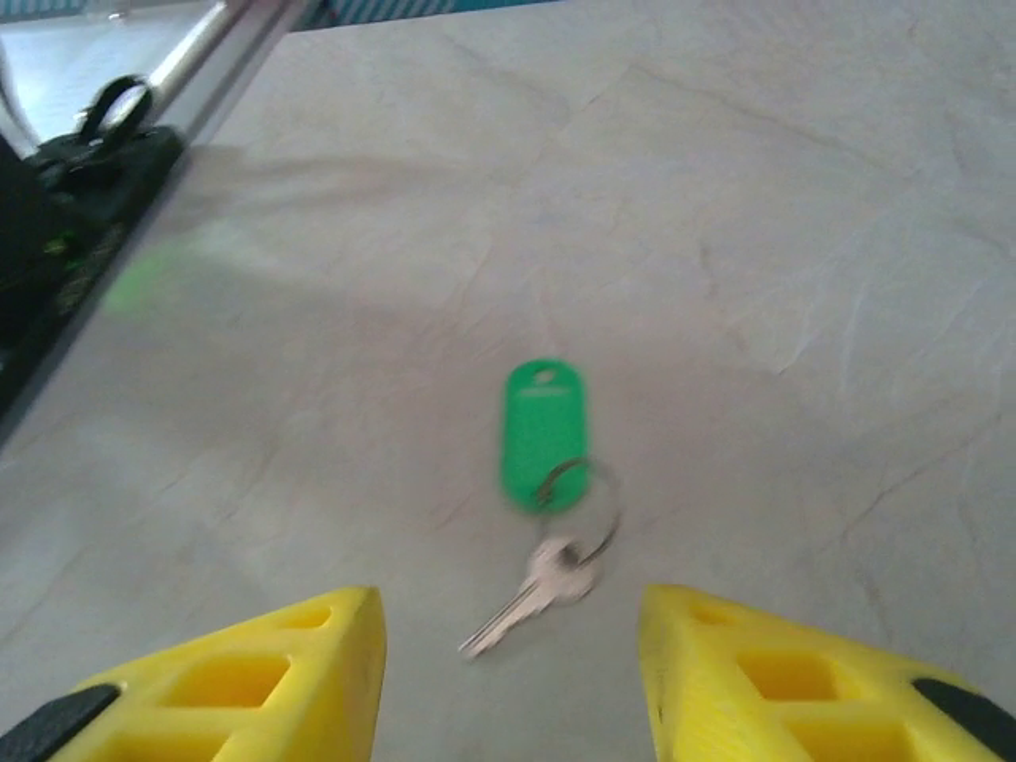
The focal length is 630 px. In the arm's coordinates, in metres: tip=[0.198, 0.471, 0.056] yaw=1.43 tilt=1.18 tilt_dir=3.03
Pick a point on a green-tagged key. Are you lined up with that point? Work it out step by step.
Green-tagged key: at (543, 437)
Where the gripper would land if lowered straight down: (527, 697)
Gap right in the picture ≈ 0.006 m
Gap up in the picture ≈ 0.060 m
Picture right, in the arm's axes = (cos(yaw), sin(yaw)) = (cos(1.43), sin(1.43)) = (0.140, 0.990)
Picture up, in the arm's axes = (-sin(yaw), cos(yaw)) = (-0.990, 0.140)
Move = gap right × picture right + gap up × picture up = 0.006 × (0.140, 0.990) + 0.060 × (-0.990, 0.140) = (-0.059, 0.014) m
Target = tip + move = (0.198, 0.471) + (-0.059, 0.014) = (0.139, 0.485) m
Length of the move = √((-0.059)² + 0.014²) = 0.061 m
Lined up (within 0.02 m)? 0.061 ≥ 0.02, so no
